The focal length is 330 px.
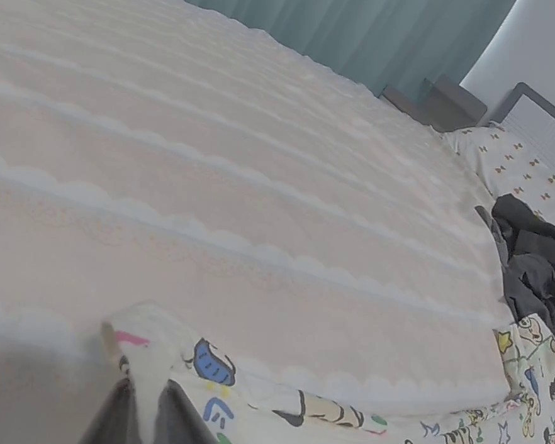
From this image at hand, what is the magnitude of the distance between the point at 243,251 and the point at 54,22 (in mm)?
341

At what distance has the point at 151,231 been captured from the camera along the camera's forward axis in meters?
0.157

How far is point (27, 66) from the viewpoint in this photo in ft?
0.620

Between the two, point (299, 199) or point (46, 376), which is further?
point (299, 199)

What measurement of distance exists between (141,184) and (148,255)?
5.2 cm

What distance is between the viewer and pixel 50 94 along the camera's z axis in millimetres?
183

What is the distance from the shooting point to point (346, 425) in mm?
136

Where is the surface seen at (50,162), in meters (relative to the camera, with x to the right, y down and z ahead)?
(-0.119, -0.033, 0.144)

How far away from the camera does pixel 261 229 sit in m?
0.214

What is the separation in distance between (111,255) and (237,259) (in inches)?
2.83

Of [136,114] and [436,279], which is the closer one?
[136,114]

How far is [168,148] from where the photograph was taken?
0.218m

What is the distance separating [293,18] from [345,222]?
115.6cm

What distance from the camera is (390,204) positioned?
1.318 ft

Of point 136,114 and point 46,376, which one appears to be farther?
point 136,114

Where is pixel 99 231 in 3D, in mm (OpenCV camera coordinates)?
(-82, 5, 137)

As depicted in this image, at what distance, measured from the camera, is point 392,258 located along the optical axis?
30.4 centimetres

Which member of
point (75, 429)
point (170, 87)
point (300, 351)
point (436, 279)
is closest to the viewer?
point (75, 429)

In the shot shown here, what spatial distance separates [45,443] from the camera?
7.1 cm

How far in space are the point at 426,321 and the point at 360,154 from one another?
272mm

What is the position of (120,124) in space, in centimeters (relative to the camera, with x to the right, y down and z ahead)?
(-10.6, -7.0, 20.5)

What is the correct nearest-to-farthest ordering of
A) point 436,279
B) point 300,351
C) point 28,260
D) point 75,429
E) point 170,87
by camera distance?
point 75,429 < point 28,260 < point 300,351 < point 170,87 < point 436,279

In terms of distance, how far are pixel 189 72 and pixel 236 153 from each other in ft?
0.526
